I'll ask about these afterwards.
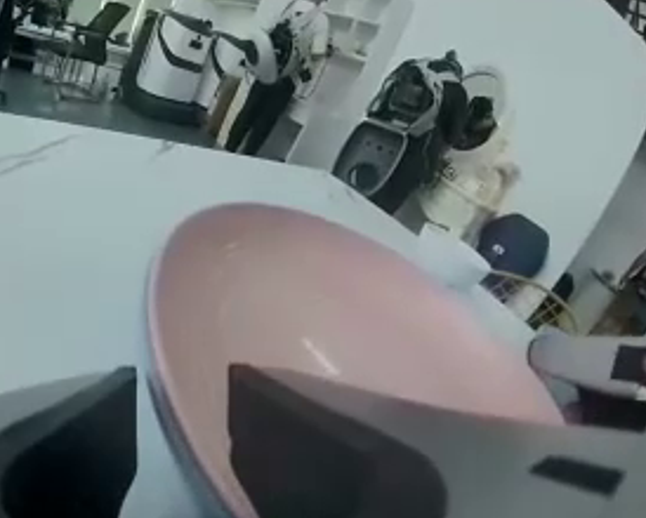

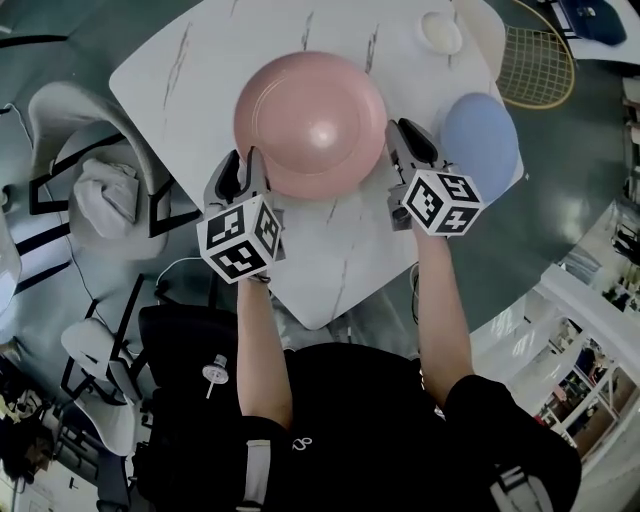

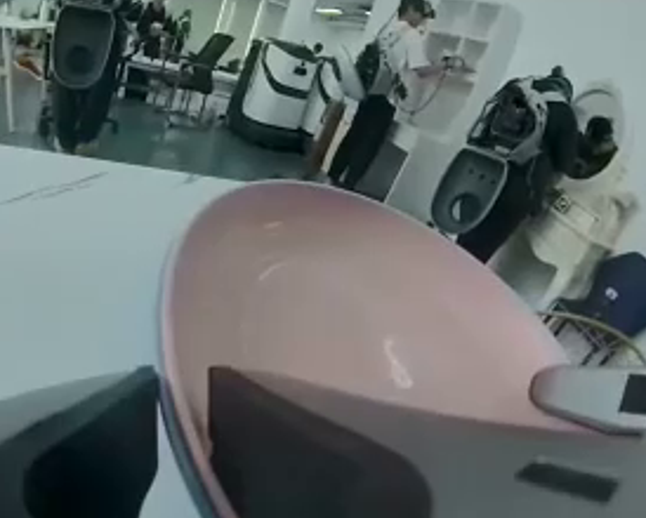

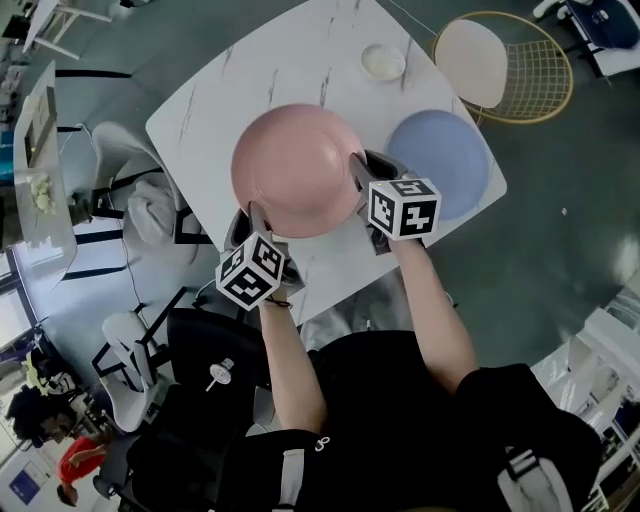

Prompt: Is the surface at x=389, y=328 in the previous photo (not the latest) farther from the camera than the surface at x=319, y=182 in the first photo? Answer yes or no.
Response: no

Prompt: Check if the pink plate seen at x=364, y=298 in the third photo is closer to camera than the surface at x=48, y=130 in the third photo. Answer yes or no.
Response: yes

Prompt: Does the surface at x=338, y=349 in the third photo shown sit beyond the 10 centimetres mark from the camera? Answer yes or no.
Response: yes

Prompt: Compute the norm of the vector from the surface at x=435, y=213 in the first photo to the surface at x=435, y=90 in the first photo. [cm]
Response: ~74 centimetres

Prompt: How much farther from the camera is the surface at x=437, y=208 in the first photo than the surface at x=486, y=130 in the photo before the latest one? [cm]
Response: 44 centimetres

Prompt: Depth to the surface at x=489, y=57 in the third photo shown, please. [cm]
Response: ~247 centimetres

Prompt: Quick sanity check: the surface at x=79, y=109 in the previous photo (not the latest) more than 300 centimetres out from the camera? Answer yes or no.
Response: no

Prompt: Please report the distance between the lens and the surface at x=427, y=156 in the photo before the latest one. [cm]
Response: ~266 centimetres

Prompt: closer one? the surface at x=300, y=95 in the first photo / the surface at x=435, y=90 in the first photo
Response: the surface at x=435, y=90 in the first photo

